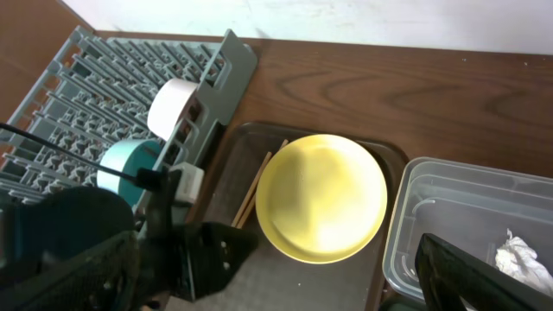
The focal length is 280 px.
<question>In the photo, is the white tissue right or left of the plate at pixel (321, 198)?
(A) left
(B) right</question>
<answer>(B)</answer>
<question>Is the plate at pixel (321, 198) narrower than 40 centimetres or not?
(A) Yes
(B) No</question>
<answer>(A)</answer>
<question>Starting at the plate at pixel (321, 198) in the picture, would you move down or up to reach the white tissue?
(A) down
(B) up</question>
<answer>(A)</answer>
